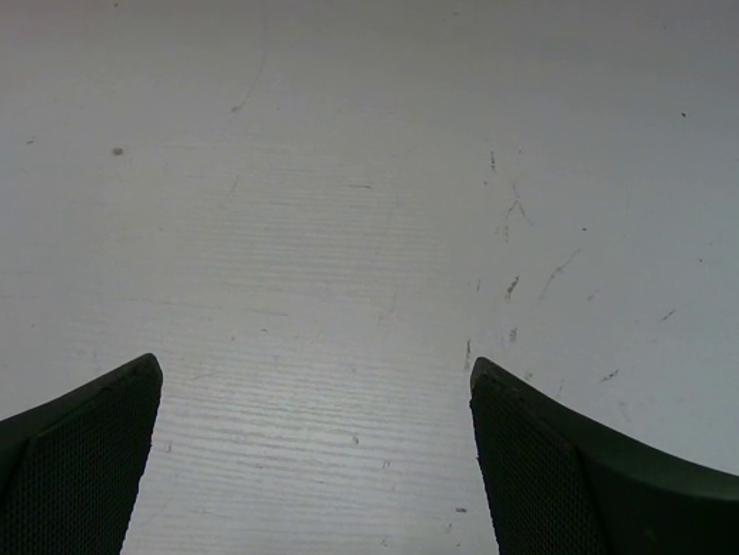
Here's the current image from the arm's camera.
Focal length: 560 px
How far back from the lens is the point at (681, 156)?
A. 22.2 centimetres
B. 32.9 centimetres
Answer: B
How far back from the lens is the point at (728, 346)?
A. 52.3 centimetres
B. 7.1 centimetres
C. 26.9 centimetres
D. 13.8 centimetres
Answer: C
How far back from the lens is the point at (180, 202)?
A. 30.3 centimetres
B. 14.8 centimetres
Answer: A
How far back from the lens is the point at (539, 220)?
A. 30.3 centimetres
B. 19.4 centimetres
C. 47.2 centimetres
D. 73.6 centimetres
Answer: A
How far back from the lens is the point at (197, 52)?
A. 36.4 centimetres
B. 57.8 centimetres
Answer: A
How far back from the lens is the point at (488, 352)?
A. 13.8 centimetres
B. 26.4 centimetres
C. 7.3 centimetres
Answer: B
